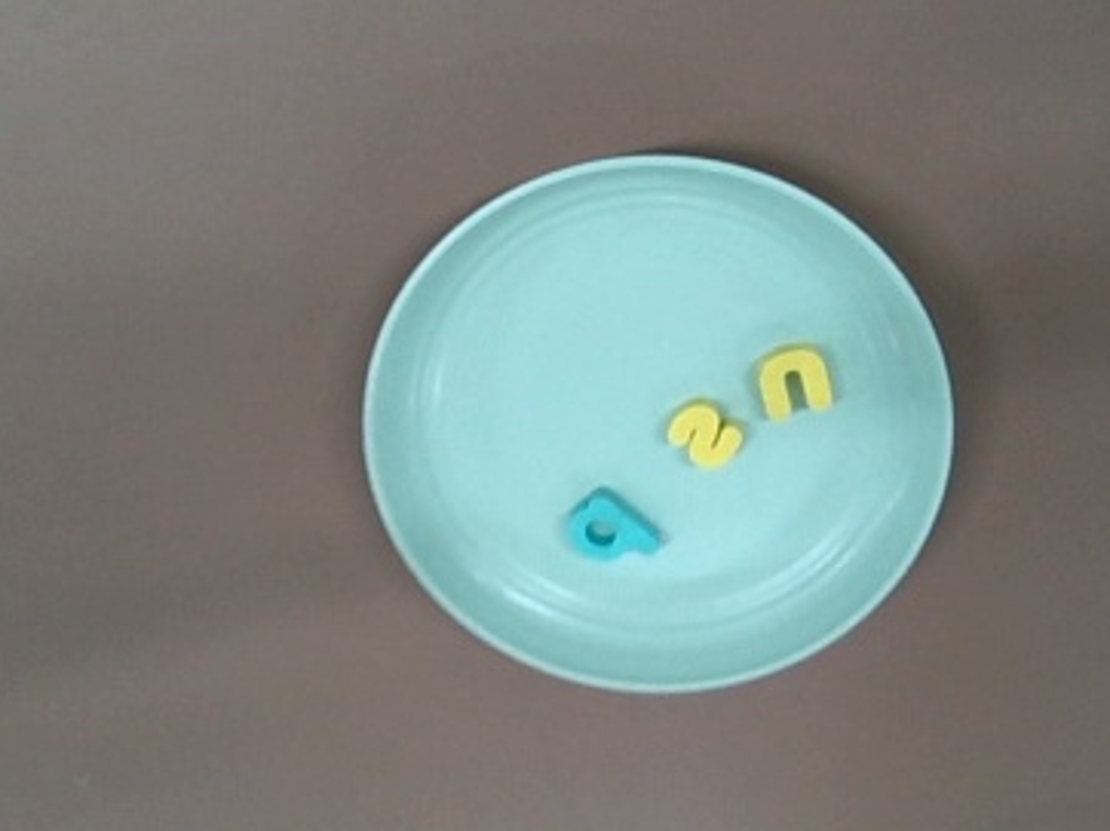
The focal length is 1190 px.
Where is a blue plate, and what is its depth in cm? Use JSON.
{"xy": [611, 326], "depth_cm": 40.4}
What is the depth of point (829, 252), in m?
0.38
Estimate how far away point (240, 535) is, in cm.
45.5
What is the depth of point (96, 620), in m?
0.48
